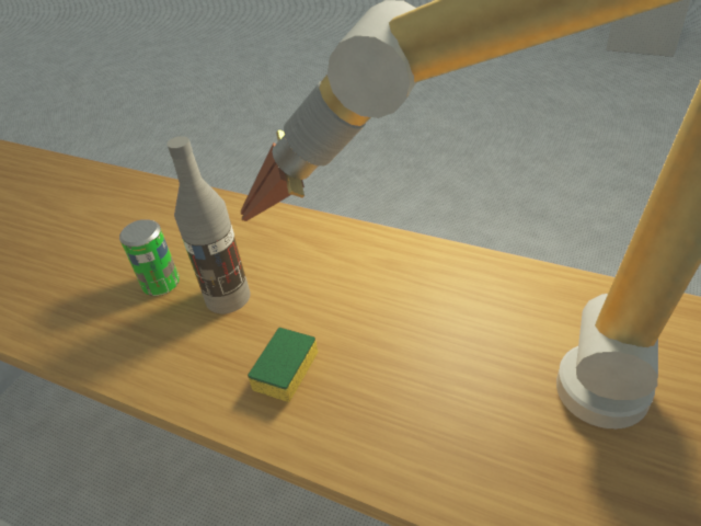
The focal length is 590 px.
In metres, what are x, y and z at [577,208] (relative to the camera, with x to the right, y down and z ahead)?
(0.808, -0.193, 2.082)

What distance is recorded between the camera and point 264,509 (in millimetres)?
1370

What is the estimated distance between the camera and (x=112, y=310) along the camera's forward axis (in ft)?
3.252

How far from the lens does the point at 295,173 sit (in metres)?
0.725

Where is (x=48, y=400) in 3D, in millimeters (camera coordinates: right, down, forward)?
(-851, 388, 1653)

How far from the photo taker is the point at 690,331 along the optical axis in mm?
860

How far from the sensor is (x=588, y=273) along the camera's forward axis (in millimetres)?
963

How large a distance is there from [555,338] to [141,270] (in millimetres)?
662

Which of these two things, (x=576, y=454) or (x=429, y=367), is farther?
(x=429, y=367)

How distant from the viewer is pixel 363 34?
58.1cm

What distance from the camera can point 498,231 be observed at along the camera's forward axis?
2.025 meters

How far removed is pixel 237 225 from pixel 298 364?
1.323ft

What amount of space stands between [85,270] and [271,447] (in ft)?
1.758

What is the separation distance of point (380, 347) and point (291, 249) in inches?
11.21

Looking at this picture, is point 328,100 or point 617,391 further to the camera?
point 617,391

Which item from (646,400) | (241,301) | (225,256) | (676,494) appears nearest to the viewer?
(676,494)

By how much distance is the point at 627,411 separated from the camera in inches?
28.88
